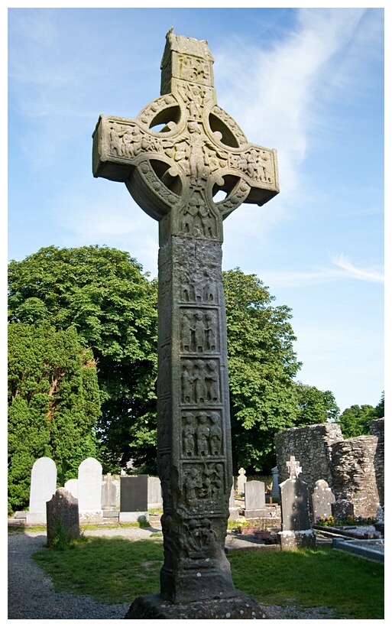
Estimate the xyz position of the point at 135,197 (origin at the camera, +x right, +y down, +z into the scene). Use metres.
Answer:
(-0.63, -1.20, 5.42)

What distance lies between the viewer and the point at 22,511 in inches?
719

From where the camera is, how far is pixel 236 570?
8828 millimetres

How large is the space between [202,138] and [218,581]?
4.23 m

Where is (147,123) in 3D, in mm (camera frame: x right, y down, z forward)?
(-502, -1950, 5359)

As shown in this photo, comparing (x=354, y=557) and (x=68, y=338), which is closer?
(x=354, y=557)

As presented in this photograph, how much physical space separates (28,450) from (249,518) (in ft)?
28.7

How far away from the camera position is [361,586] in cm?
714

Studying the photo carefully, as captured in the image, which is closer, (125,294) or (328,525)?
(328,525)

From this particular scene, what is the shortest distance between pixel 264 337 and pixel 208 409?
23.6 m

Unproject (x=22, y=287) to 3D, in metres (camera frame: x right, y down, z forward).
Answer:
(-7.96, -1.17, 23.94)

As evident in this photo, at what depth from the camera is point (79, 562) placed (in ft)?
32.8

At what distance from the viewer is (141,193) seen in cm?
528

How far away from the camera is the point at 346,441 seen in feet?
64.3

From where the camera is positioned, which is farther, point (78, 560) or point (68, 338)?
point (68, 338)

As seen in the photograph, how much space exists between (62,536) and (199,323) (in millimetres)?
9186

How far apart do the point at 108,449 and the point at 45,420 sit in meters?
6.61

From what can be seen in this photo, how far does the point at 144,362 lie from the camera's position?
25688mm

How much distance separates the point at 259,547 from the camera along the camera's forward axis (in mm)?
11055

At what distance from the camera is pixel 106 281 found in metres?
25.0

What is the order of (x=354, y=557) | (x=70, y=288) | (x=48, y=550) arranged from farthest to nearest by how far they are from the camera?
(x=70, y=288) > (x=48, y=550) > (x=354, y=557)

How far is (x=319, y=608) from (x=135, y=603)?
2.93m

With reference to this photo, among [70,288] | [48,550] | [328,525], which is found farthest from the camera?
[70,288]
